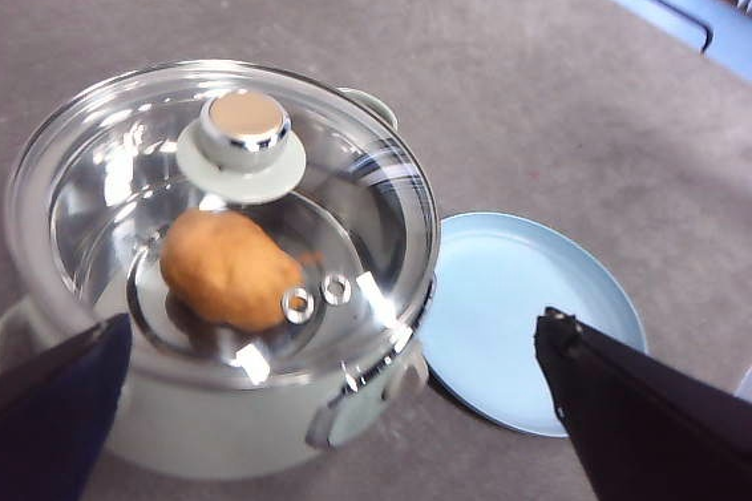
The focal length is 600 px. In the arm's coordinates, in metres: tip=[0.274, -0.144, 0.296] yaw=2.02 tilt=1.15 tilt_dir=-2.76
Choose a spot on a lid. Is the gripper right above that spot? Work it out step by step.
Lid: at (266, 150)
Where the gripper would land: below the image
Error right in the image ≈ -0.023 m
Error up in the image ≈ 0.166 m
Image right, in the arm's axes = (cos(yaw), sin(yaw)) = (cos(2.02), sin(2.02)) = (-0.434, 0.901)
Image up, in the arm's axes = (-sin(yaw), cos(yaw)) = (-0.901, -0.434)
Move = error right * image right + error up * image up = -0.023 * (-0.434, 0.901) + 0.166 * (-0.901, -0.434) = (-0.140, -0.093) m
New position = tip + move = (0.274, -0.144) + (-0.140, -0.093) = (0.134, -0.237) m
Distance to move = sqrt((-0.140)^2 + (-0.093)^2) = 0.168 m
Lined up (within 0.02 m)? 0.168 >= 0.02, so no
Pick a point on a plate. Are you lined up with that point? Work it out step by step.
Plate: at (505, 266)
Where the gripper would land: below the image
Error right in the image ≈ 0.192 m
Error up in the image ≈ 0.265 m
Image right, in the arm's axes = (cos(yaw), sin(yaw)) = (cos(2.02), sin(2.02)) = (-0.434, 0.901)
Image up, in the arm's axes = (-sin(yaw), cos(yaw)) = (-0.901, -0.434)
Move = error right * image right + error up * image up = 0.192 * (-0.434, 0.901) + 0.265 * (-0.901, -0.434) = (-0.322, 0.058) m
New position = tip + move = (0.274, -0.144) + (-0.322, 0.058) = (-0.048, -0.086) m
Distance to move = sqrt((-0.322)^2 + 0.058^2) = 0.327 m
Lined up (within 0.02 m)? 0.327 >= 0.02, so no
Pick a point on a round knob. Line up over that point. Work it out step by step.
Round knob: at (242, 133)
Where the gripper would land: below the image
Error right in the image ≈ -0.036 m
Error up in the image ≈ 0.169 m
Image right, in the arm's axes = (cos(yaw), sin(yaw)) = (cos(2.02), sin(2.02)) = (-0.434, 0.901)
Image up, in the arm's axes = (-sin(yaw), cos(yaw)) = (-0.901, -0.434)
Move = error right * image right + error up * image up = -0.036 * (-0.434, 0.901) + 0.169 * (-0.901, -0.434) = (-0.137, -0.106) m
New position = tip + move = (0.274, -0.144) + (-0.137, -0.106) = (0.137, -0.250) m
Distance to move = sqrt((-0.137)^2 + (-0.106)^2) = 0.173 m
Lined up to begin with (within 0.02 m)? 0.173 >= 0.02, so no
